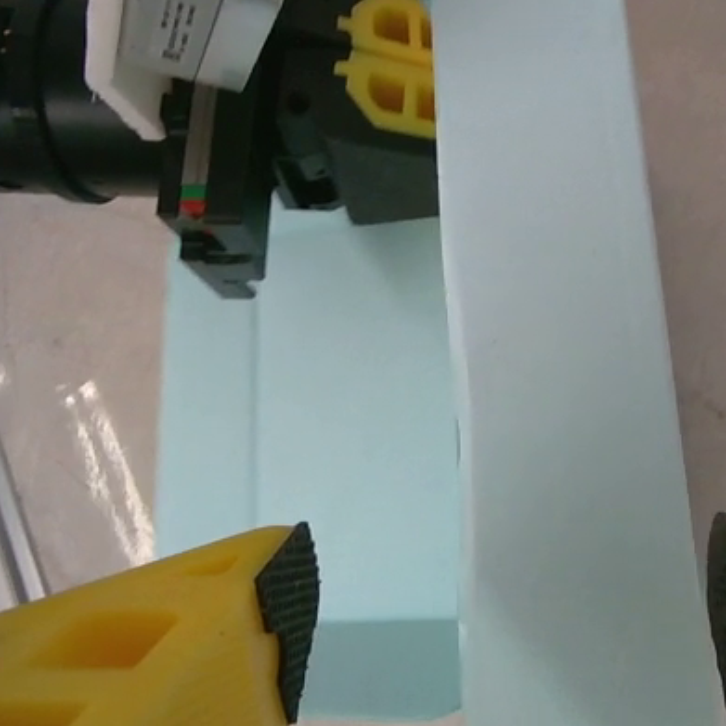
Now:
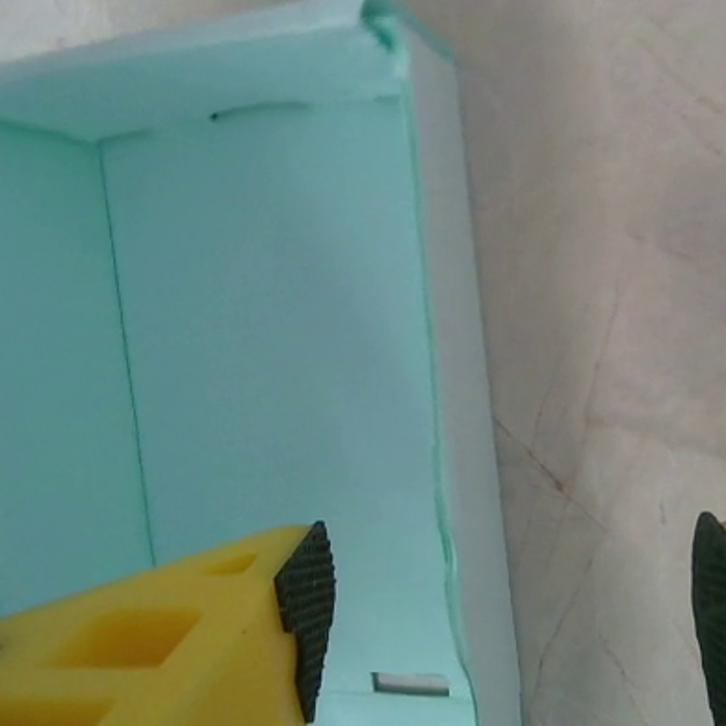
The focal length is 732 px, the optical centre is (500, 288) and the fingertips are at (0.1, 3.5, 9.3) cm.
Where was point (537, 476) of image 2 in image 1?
[704, 411]
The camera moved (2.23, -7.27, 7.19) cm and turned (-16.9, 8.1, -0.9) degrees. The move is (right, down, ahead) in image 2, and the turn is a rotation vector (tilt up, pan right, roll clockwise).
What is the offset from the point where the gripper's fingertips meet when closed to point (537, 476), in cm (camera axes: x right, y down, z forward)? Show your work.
Same point in image 1: (704, 411)
Lens distortion: small
Corrected for the turn = (704, 411) rotated by (16.9, -8.1, 0.9) degrees = (594, 195)
Disparity in y = 195 − 476 = -281 px
Pixels from centre = 195 − 288 = -93 px
Depth = (focal length × move down − pixels from centre × move ahead) ÷ disparity = (732 × (-7.27) − (-93) × 7.19) ÷ (-281) = (-5321.64 − (-668.67)) ÷ (-281) = -4652.97 ÷ (-281) = 16.6 cm
Right of the camera = (x − centre x) × depth ÷ focal length = (537 − 500) × 16.6 ÷ 732 = 0.8 cm
Down from the camera = (y − centre y) × depth ÷ focal length = (476 − 288) × 16.6 ÷ 732 = 4.3 cm
Offset = (right, down, depth) − fingertips = (0.8, 4.3, 16.6) − (0.1, 3.5, 9.3) = (0.7, 0.8, 7.3) cm
Between the fingers? no
